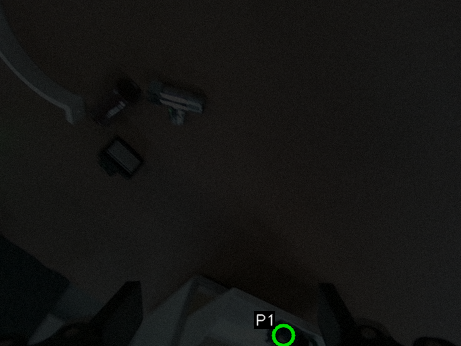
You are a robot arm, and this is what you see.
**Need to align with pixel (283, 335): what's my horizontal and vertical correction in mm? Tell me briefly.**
That's 61 millimeters right and 181 millimeters down.

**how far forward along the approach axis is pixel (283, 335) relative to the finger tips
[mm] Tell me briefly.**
About 257 millimeters, forward only.

